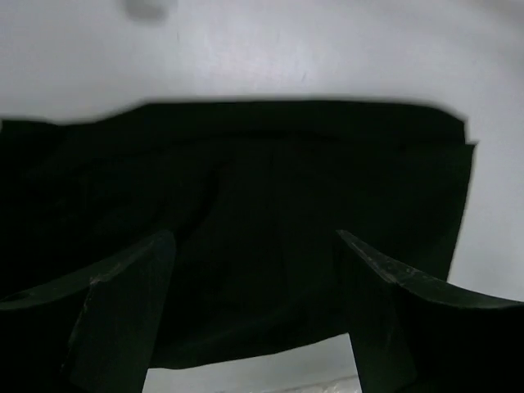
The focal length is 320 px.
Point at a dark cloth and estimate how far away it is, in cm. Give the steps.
Pixel: (254, 183)
Opposite edges: (235, 103), (238, 358)
Size in pixels = sqrt((238 - 235)^2 + (358 - 103)^2) = 255 px
Physical size: about 22.5 cm
Depth = focal length * physical size / size in pixels = 320 * 22.5 / 255 = 28.2 cm
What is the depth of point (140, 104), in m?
0.236
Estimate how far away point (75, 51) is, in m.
0.216
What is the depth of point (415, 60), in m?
0.337
